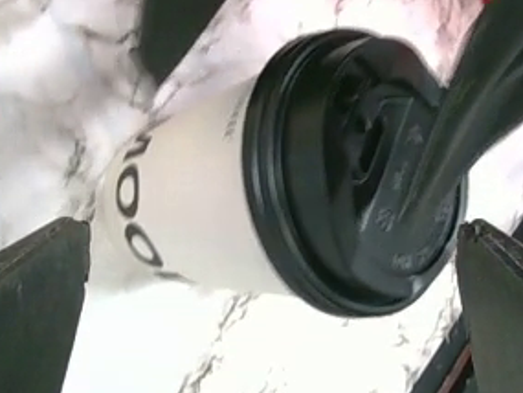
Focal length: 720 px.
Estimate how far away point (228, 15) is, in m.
0.339
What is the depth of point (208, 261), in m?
0.227
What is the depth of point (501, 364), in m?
0.117
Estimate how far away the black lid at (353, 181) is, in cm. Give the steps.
True size ≈ 8.4 cm
Edges: (320, 33), (384, 312)
Size in pixels = √((384 − 320)² + (312 − 33)²) = 286 px
Distance = focal length × true size / size in pixels = 720 × 8.4 / 286 = 21.1 cm
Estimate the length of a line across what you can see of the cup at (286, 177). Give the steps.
True size ≈ 7.8 cm
Edges: (263, 292), (316, 33)
Size in pixels = √((316 − 263)² + (292 − 33)²) = 264 px
